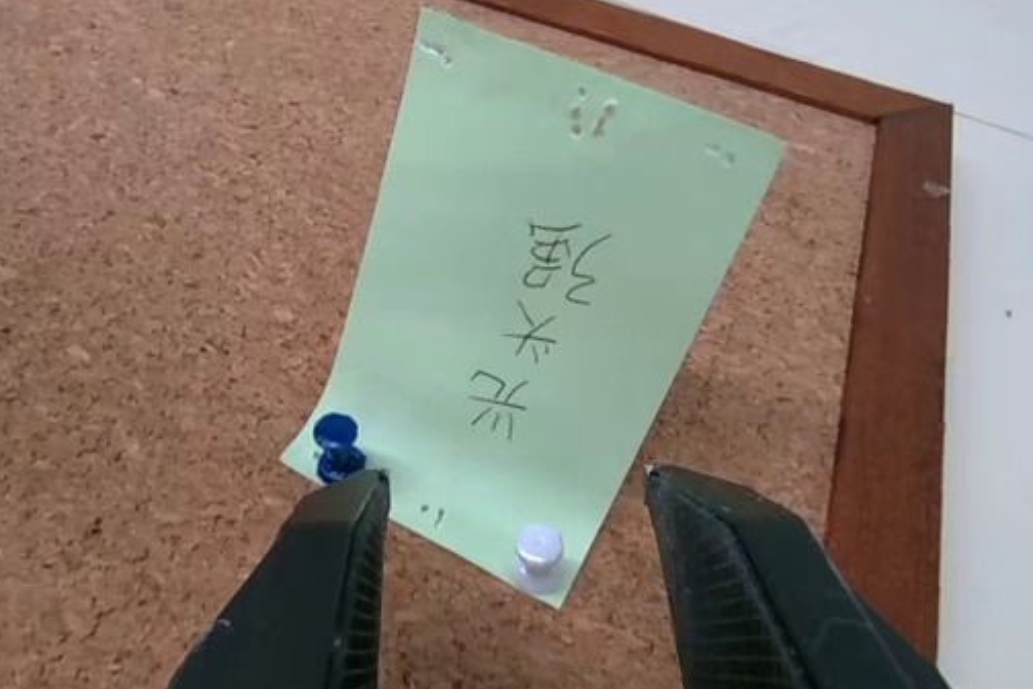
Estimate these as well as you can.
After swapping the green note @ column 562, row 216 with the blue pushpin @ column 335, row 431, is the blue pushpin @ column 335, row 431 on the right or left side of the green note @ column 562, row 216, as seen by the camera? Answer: right
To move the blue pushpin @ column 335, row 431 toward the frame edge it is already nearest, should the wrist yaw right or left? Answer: right
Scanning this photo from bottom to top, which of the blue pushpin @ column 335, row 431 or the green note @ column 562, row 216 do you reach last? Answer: the green note
